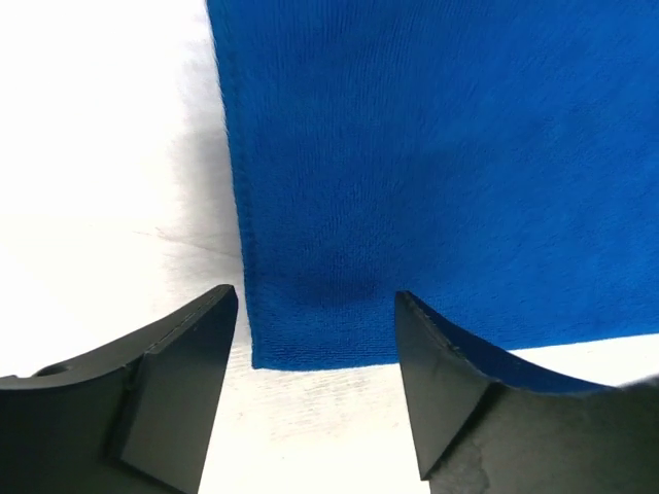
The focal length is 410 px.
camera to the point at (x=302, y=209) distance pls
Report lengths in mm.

153 mm

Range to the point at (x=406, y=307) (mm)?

128 mm

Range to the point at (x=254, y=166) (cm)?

14.3 cm

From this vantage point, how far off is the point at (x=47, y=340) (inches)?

6.8 in

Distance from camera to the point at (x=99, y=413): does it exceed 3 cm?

yes

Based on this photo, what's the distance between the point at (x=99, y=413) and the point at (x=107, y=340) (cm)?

12.8 cm

